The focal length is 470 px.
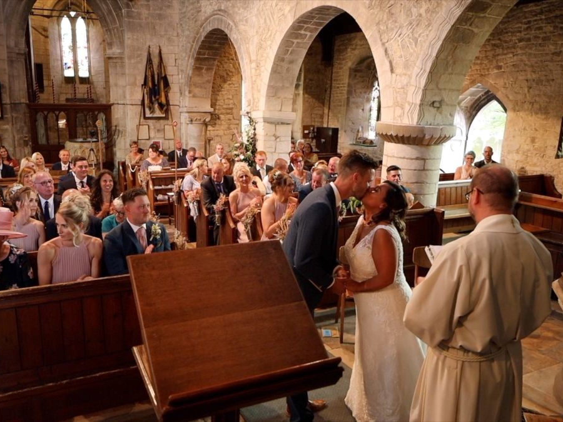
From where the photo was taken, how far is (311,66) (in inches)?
663

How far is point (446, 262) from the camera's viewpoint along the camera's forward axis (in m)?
2.22

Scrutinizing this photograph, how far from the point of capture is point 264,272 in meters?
2.08

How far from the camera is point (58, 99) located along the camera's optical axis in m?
20.2

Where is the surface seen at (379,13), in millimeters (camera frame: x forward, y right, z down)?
(6922, 1431, -2894)

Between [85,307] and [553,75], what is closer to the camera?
[85,307]

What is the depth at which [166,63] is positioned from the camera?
1474 cm

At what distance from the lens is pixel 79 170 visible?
6.47 m

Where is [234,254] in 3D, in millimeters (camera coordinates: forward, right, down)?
(2075, -207, 191)

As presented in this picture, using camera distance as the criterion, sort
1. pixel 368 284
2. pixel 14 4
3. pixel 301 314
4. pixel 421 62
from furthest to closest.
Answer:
pixel 14 4 → pixel 421 62 → pixel 368 284 → pixel 301 314

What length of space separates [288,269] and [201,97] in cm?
1330

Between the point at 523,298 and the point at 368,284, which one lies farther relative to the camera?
the point at 368,284

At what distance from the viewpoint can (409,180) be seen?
6836 mm

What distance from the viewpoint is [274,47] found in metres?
9.66

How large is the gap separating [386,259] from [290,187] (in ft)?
7.74

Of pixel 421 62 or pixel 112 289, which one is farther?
pixel 421 62

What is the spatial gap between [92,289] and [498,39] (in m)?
11.6

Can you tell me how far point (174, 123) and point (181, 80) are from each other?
438 cm

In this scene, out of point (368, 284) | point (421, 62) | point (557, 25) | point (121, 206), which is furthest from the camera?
point (557, 25)

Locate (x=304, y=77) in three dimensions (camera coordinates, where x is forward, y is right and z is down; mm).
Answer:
(16843, 834, -4790)

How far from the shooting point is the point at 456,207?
934 centimetres

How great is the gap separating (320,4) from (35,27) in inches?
659

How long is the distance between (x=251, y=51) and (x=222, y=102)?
5442 millimetres
